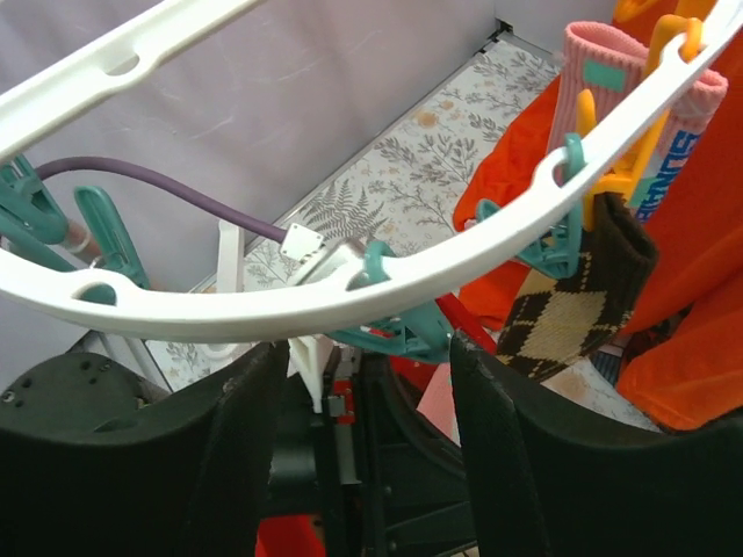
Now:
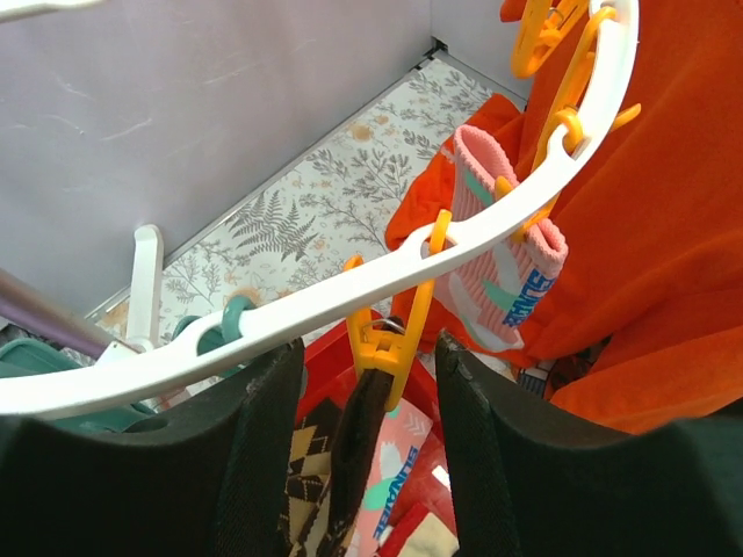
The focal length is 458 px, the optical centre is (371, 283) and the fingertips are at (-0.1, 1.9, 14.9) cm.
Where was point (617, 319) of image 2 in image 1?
[697, 287]
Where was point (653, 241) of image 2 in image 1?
[738, 203]
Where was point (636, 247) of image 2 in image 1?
[720, 211]
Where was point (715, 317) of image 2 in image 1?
out of view
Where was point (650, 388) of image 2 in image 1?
[735, 347]
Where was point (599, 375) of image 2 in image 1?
[680, 339]
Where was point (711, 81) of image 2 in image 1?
out of view
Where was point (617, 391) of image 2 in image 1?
[698, 353]
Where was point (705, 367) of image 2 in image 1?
out of view
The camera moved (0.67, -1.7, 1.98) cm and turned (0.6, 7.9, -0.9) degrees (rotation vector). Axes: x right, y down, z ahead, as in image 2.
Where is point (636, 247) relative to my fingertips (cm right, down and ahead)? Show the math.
Match in image 1: (720, 211)
Lens distortion: small
Without the rotation = (720, 211) rotated by (-0.6, -7.9, 0.9) degrees = (630, 226)
Shift in y = 226 - 247 = -21 px
Pixels from centre = 226 - 283 = -57 px
Depth = (focal length * move down - pixels from centre * move ahead) / shift = (458 * (-1.7) - (-57) * 1.98) / (-21) = (-778.6 - (-112.86)) / (-21) = -665.74 / (-21) = 31.7 cm
Right of the camera ~ 18.6 cm
Down from the camera ~ -2.5 cm
Offset = (right, down, depth) - fingertips = (18.6, -2.5, 31.7) - (-0.1, 1.9, 14.9) = (18.7, -4.4, 16.8) cm
Is that point where the fingertips would close? no
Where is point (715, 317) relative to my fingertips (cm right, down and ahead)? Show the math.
Match in image 1: out of view, so can't triangulate
Depth by eye ~ 22.5 cm
Right of the camera ~ 17.2 cm
Down from the camera ~ 1.7 cm
Offset = (right, down, depth) - fingertips = (17.2, 1.7, 22.5) - (-0.1, 1.9, 14.9) = (17.3, -0.2, 7.6) cm
Is that point where the fingertips would close? no
